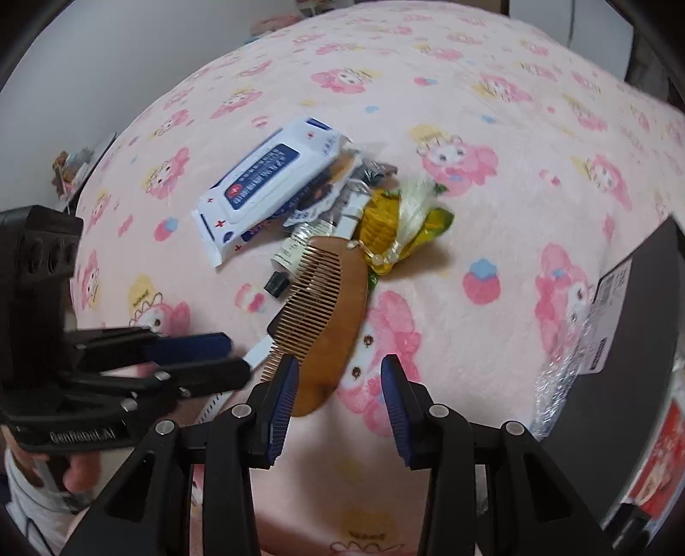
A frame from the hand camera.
the surface at x=163, y=213 depth ... 25cm
proximity winner the surface at x=516, y=117 vs the surface at x=296, y=373 ... the surface at x=296, y=373
the surface at x=473, y=201 distance to camera ... 19cm
distance between the surface at x=238, y=107 and the surface at x=296, y=373 ... 38cm
